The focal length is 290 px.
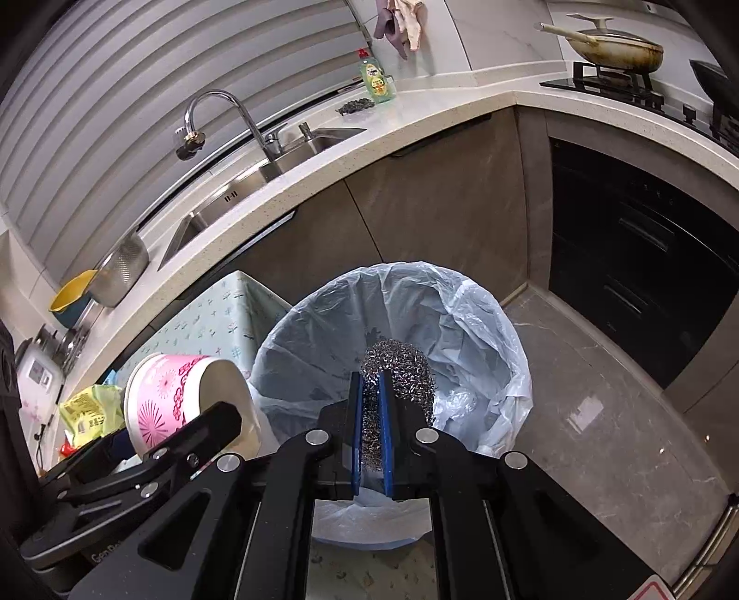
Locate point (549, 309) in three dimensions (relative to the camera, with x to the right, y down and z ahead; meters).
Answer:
(0.691, -0.003, 0.962)

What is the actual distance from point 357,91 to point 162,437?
3.866 feet

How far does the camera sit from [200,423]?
0.312ft

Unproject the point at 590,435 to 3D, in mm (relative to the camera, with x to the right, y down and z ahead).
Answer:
(687, 392, 641)

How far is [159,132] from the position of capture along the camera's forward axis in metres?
0.654

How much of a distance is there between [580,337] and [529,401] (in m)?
0.938

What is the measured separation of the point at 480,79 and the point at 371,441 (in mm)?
891

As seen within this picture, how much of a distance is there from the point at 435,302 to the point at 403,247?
380 millimetres

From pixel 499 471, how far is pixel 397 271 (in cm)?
25.2

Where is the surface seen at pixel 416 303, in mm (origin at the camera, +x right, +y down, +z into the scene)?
(51, -9, 324)

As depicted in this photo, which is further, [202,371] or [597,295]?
[597,295]

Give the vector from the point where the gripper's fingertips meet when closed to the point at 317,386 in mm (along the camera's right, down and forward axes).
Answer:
(-68, 57, 216)

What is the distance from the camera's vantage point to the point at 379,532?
0.135 meters

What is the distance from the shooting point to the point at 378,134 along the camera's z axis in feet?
1.591

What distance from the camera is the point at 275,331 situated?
291 mm

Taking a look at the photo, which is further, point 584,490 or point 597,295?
point 597,295

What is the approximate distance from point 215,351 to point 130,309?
351 millimetres

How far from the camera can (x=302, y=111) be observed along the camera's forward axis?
2.831 feet

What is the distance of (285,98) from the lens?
0.809m

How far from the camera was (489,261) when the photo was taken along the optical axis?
835 millimetres

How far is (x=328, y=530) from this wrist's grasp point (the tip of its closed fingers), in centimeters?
10.9

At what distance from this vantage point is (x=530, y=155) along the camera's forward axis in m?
0.622

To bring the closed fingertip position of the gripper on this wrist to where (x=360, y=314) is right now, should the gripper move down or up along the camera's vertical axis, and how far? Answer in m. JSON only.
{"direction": "up", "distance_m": 0.033}

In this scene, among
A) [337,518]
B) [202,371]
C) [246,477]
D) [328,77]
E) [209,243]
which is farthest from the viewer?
[328,77]

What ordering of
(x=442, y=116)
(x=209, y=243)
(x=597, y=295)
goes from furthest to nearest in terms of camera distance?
(x=597, y=295) → (x=442, y=116) → (x=209, y=243)

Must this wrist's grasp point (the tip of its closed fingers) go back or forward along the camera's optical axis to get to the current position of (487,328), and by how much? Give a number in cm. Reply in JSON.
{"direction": "forward", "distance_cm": 11.1}
